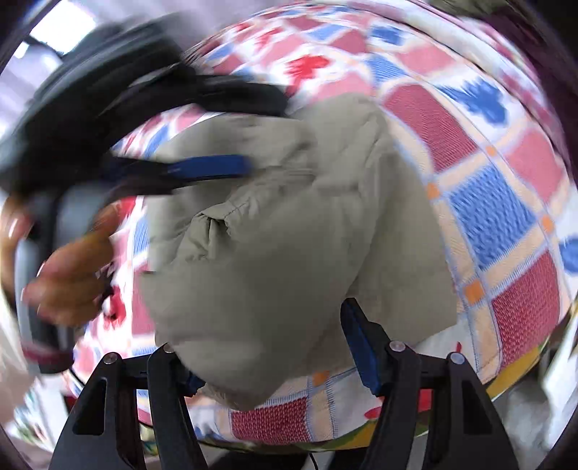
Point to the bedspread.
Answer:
(506,216)

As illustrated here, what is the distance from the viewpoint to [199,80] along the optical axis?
6.8cm

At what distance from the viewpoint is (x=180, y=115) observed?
1.726ft

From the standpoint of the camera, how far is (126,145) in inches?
23.89

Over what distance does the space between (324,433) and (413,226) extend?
20.9cm

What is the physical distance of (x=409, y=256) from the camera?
0.540 feet

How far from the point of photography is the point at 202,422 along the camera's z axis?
210mm

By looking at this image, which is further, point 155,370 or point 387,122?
point 387,122

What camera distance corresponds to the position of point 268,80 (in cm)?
40.2

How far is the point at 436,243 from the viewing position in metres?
0.17

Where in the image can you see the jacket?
(289, 253)

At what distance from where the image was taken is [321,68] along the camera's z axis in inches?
12.44

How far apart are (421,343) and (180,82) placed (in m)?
0.23

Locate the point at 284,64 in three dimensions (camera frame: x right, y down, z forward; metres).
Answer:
(0.003, -0.411, 0.376)

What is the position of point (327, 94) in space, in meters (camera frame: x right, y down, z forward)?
(0.072, -0.246, 0.292)

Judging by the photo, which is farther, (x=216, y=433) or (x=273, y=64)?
(x=273, y=64)

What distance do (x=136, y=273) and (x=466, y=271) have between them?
517 mm

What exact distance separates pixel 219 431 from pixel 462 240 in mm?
342

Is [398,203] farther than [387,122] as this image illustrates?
No
